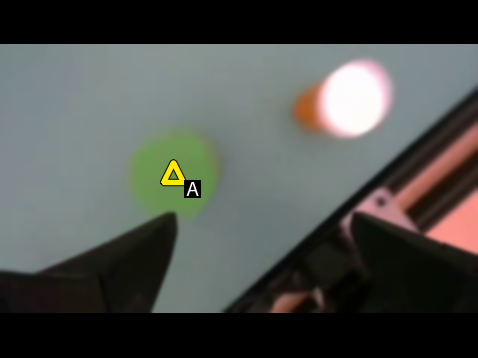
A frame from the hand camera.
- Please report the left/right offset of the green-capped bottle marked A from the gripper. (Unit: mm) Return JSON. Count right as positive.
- {"right_mm": -69}
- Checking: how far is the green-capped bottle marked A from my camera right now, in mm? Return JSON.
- {"estimate_mm": 214}
